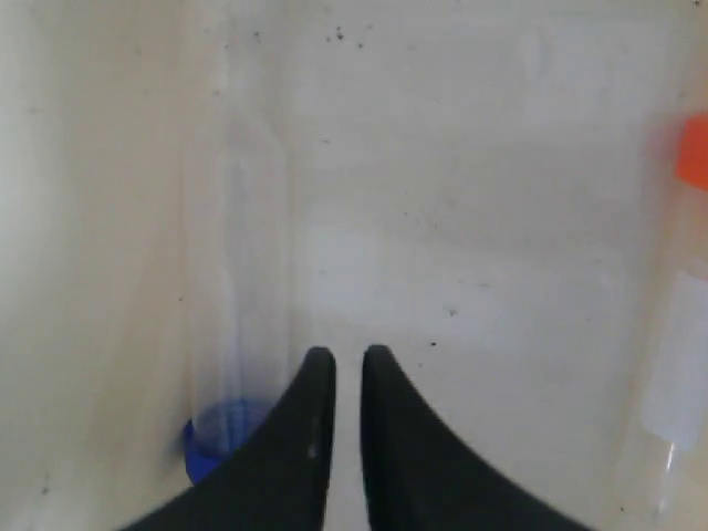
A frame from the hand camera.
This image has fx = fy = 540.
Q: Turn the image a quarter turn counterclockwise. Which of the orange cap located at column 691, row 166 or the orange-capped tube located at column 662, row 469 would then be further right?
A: The orange-capped tube
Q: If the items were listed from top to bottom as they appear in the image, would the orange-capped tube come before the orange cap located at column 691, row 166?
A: No
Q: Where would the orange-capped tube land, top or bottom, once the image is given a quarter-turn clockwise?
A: Bottom
